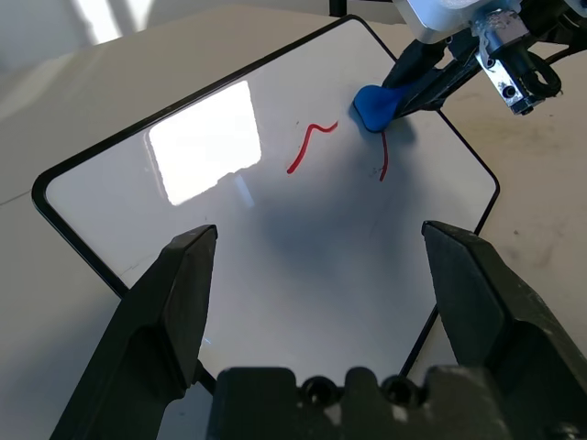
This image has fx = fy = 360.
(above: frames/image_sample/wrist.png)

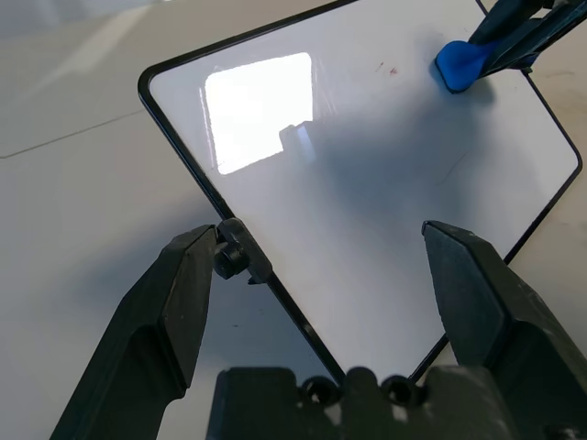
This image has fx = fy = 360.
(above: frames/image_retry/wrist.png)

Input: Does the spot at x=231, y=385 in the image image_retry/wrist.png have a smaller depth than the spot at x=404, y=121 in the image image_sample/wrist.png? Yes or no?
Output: yes
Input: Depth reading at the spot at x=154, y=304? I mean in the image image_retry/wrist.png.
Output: about 7.8 cm
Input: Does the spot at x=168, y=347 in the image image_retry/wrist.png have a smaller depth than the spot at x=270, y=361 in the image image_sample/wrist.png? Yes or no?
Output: yes
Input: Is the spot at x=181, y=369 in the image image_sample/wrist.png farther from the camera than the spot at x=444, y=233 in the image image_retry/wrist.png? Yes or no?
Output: no
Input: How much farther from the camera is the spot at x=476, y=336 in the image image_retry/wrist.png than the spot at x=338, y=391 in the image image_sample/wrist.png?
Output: 2.4 cm
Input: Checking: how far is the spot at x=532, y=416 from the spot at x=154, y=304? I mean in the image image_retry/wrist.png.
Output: about 8.1 cm
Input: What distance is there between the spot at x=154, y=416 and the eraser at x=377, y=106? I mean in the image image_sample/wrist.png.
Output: about 25.3 cm
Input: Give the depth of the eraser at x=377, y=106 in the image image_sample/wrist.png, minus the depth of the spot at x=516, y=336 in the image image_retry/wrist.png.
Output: 20.0 cm
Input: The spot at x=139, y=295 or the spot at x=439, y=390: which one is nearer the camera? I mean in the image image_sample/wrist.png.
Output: the spot at x=439, y=390
